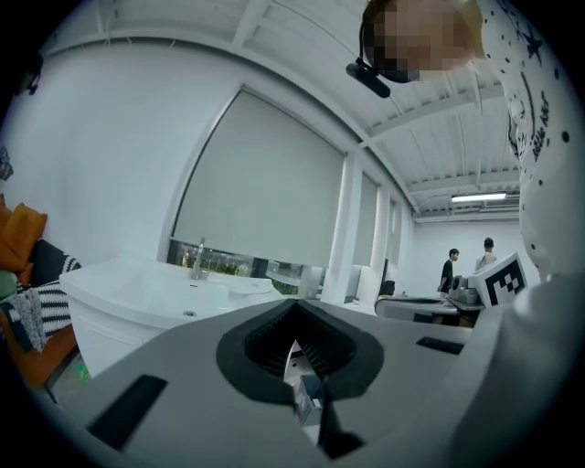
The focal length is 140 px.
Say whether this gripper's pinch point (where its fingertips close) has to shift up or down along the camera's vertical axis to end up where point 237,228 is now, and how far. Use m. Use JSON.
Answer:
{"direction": "up", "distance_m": 0.074}

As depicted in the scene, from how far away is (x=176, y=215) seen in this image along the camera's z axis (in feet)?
2.59

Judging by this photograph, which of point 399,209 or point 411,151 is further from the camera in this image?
point 399,209

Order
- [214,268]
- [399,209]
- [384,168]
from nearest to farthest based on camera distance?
[214,268] < [384,168] < [399,209]

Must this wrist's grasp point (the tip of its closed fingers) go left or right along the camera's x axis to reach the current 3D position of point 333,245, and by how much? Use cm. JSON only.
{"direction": "right", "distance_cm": 43.7}

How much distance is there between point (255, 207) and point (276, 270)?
0.90 metres

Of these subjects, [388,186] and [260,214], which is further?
[388,186]

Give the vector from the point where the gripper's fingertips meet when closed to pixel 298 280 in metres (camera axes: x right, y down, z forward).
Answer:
(0.038, 0.622, 1.746)

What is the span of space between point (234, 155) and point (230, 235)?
650 millimetres

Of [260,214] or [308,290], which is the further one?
[308,290]

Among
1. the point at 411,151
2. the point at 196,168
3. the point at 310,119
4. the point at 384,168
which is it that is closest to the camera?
the point at 196,168

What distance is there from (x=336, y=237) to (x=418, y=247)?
3257 mm

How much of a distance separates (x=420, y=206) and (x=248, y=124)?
4240mm

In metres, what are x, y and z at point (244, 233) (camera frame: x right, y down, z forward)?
(-0.400, 0.015, 1.052)

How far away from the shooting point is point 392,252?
2543 mm

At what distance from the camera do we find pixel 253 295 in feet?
2.41

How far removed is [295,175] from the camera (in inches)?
51.66

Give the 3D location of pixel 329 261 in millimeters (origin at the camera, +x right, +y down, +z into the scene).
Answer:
(398, 351, 1556)

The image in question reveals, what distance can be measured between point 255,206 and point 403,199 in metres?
3.27

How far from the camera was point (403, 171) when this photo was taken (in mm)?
2147

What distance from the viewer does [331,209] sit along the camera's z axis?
5.184 ft

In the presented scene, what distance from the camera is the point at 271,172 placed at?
46.15 inches

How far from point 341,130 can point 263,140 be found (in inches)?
41.22

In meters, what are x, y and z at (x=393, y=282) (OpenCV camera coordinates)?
(1.601, 0.837, 1.900)

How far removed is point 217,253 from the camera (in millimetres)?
1202

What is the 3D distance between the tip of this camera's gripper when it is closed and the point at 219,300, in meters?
0.77

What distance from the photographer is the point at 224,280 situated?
0.77 metres
